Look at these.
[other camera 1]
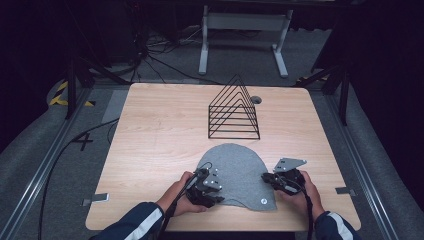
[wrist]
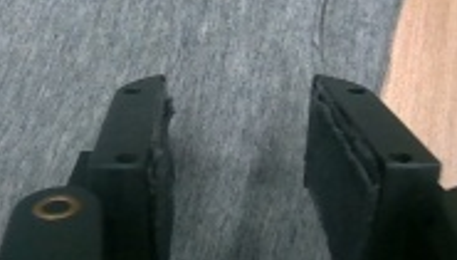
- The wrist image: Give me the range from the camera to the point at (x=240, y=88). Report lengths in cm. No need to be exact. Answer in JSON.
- {"answer_cm": 11}
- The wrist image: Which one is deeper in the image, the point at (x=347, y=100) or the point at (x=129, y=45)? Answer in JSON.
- {"answer": "point at (x=129, y=45)"}
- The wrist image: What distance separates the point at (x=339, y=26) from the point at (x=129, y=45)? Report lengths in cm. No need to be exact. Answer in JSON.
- {"answer_cm": 5}
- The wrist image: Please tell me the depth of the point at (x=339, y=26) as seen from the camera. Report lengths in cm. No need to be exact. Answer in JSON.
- {"answer_cm": 12}
